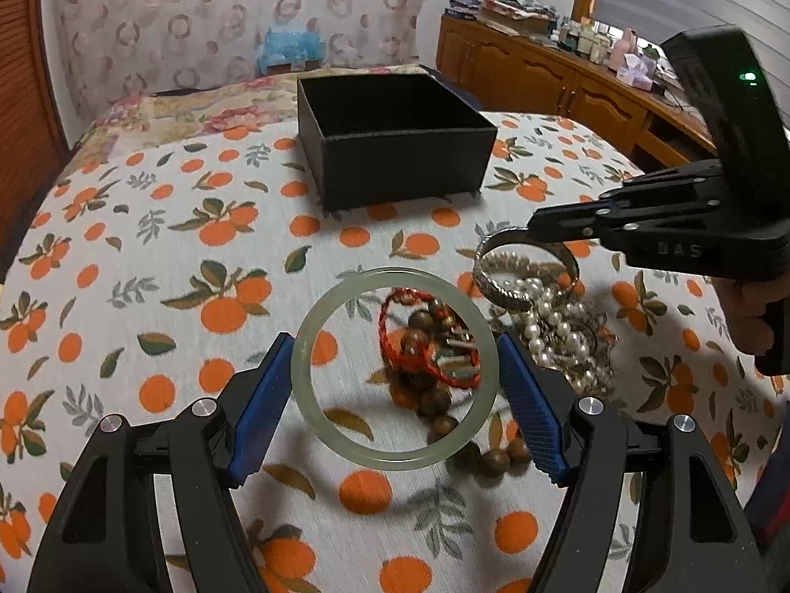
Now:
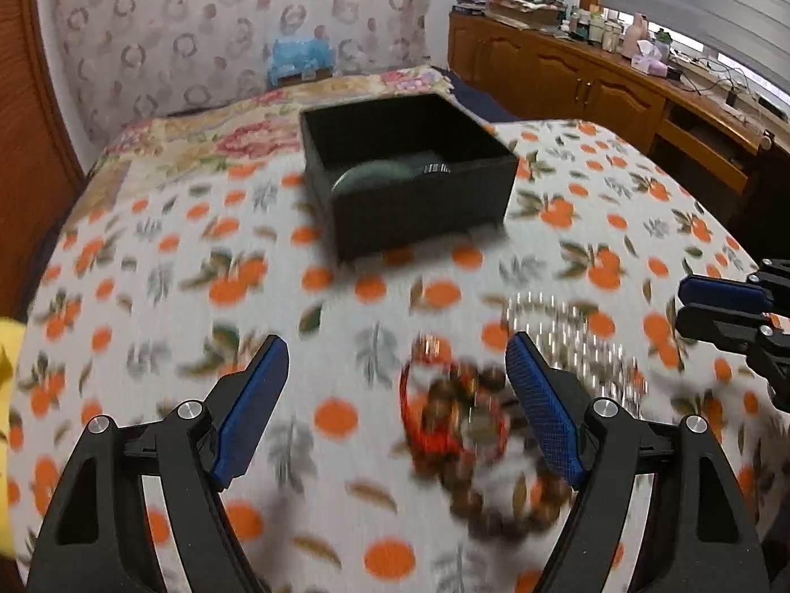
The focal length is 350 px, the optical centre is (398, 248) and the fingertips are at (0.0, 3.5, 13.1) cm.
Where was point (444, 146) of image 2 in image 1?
[429, 119]
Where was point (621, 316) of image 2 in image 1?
[590, 280]
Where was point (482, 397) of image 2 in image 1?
[459, 333]
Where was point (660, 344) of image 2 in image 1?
[629, 309]
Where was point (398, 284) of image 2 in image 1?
[381, 234]
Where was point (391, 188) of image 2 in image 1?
[380, 139]
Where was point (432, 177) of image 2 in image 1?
[419, 133]
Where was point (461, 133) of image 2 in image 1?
[446, 109]
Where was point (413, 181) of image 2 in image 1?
[401, 135]
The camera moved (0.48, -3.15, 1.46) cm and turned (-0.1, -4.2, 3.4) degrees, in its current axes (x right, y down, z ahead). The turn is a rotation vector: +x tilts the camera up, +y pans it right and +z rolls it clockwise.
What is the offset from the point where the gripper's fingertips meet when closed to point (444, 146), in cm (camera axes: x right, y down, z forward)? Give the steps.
Same point in image 1: (429, 119)
Lens distortion: too large to triangulate
Depth ≈ 30.7 cm
Right of the camera ≈ 4.2 cm
Down from the camera ≈ -9.3 cm
Offset = (right, down, depth) - fingertips = (4.2, -9.3, 30.7) - (0.0, 3.5, 13.1) = (4.2, -12.8, 17.6) cm
Would closing now pinch that exact spot? no
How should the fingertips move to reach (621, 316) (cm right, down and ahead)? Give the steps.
Same point in image 1: (590, 280)
Lens distortion: too large to triangulate
Depth ≈ 19.3 cm
Right of the camera ≈ 14.7 cm
Down from the camera ≈ 4.5 cm
Offset = (right, down, depth) - fingertips = (14.7, 4.5, 19.3) - (0.0, 3.5, 13.1) = (14.7, 1.0, 6.2) cm
Would closing now pinch that exact spot? no
